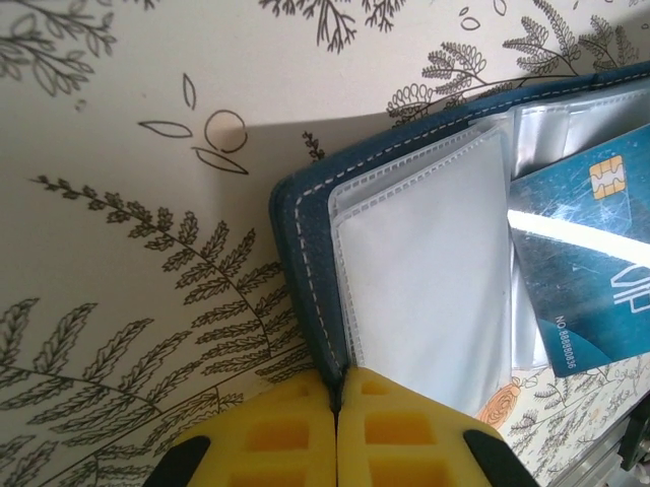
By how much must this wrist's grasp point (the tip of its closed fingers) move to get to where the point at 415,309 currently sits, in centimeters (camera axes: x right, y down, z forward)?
(1.9, -1.9, 0.1)

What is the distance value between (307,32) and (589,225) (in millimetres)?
94

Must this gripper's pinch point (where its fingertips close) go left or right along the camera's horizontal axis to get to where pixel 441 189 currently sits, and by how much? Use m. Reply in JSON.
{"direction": "right", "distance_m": 0.023}

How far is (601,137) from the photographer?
0.347 ft

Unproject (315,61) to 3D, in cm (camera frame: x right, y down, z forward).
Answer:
(-0.2, -3.3, 7.2)

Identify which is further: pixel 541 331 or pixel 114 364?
pixel 541 331

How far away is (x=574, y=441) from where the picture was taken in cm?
25.1

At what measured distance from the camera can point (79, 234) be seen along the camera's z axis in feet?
0.199

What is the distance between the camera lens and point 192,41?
0.060 meters

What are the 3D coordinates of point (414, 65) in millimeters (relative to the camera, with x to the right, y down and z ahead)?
(18, -38, 84)

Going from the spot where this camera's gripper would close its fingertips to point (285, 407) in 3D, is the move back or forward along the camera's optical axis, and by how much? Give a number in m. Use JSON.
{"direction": "back", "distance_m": 0.022}

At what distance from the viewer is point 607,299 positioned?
12.2 centimetres

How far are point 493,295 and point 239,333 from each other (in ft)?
0.245

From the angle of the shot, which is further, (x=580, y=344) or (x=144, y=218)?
(x=580, y=344)

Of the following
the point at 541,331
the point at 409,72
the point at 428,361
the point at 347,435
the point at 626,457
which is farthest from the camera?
the point at 626,457

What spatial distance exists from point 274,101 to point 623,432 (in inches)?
15.93

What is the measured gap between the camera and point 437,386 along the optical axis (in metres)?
0.111

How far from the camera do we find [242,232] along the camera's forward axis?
76 mm

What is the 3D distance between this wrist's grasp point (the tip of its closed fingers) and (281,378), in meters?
0.013

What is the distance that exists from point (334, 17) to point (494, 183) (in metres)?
0.056

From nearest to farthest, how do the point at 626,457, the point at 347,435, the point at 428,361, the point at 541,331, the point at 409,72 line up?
1. the point at 347,435
2. the point at 409,72
3. the point at 428,361
4. the point at 541,331
5. the point at 626,457

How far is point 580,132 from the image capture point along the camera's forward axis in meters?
0.103

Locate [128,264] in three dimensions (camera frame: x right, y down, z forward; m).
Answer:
(-0.034, 0.003, 0.066)

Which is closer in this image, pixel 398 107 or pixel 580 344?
pixel 398 107

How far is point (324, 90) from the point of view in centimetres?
7.5

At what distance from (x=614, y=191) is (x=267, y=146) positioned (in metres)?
0.096

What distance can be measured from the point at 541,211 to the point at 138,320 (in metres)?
0.103
